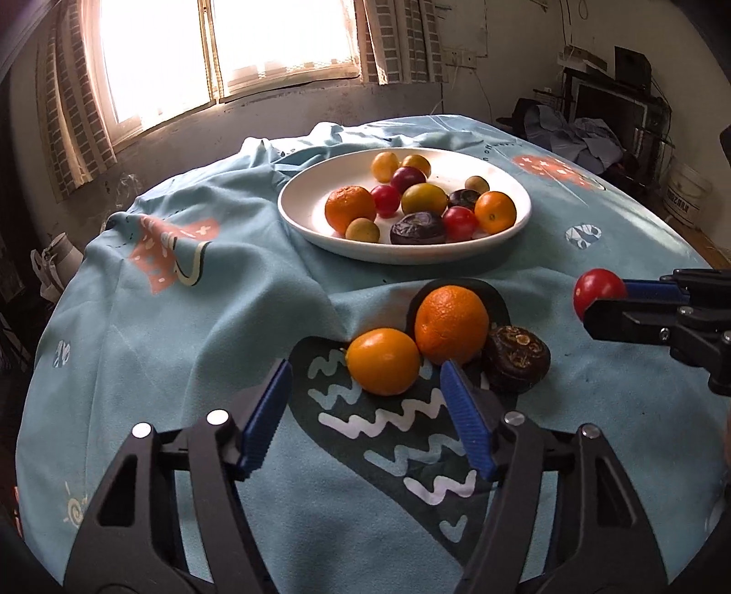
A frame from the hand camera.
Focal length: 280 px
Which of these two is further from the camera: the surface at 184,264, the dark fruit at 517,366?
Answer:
the surface at 184,264
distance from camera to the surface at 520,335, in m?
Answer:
0.142 meters
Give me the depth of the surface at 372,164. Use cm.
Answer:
32.7 centimeters
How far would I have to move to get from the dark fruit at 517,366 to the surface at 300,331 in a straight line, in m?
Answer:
0.125 meters
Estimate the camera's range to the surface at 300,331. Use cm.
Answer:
16.6 centimeters
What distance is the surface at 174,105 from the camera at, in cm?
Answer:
67.1 centimeters
